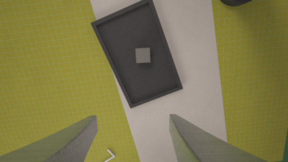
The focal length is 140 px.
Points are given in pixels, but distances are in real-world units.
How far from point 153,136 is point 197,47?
0.23m

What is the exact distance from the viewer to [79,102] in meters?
0.32

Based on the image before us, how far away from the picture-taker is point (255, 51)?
0.965 ft

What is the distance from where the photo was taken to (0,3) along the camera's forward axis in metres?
0.27

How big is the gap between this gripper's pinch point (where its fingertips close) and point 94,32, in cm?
22.7

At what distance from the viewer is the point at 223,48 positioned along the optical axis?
29.2cm

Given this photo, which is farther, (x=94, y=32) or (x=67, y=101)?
(x=67, y=101)

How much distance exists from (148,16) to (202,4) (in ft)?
0.35

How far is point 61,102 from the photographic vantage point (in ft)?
1.04

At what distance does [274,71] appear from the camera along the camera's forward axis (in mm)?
306

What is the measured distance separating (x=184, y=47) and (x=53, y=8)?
0.887 feet

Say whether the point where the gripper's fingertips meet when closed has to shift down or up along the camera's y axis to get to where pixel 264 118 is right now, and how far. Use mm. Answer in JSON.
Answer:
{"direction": "down", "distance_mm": 56}

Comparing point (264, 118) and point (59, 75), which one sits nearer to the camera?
point (59, 75)

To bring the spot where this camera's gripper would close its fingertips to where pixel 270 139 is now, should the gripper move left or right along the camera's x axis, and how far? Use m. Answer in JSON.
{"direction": "right", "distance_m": 0.331}

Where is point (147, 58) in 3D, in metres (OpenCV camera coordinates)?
(0.007, -0.043, 0.265)

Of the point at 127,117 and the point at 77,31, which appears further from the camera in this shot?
the point at 127,117

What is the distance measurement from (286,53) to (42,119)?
1.864 ft

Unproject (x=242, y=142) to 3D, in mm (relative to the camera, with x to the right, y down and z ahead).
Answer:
(250, 157, 352)

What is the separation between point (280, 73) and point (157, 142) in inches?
12.62

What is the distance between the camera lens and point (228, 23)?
280mm

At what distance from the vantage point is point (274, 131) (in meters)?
0.34

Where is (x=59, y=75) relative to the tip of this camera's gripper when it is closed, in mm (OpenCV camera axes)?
(-175, -49, 180)

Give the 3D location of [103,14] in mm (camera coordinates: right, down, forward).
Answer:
(-80, -131, 272)

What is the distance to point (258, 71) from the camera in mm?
306

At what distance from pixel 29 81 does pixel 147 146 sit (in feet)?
1.02
